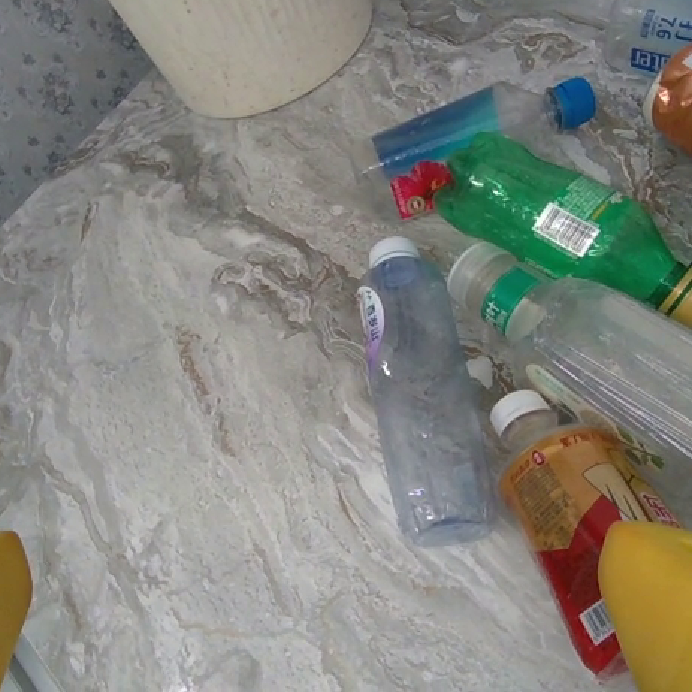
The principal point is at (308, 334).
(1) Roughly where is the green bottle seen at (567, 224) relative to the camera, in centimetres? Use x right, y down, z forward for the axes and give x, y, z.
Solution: (13.9, -5.8, 31.1)
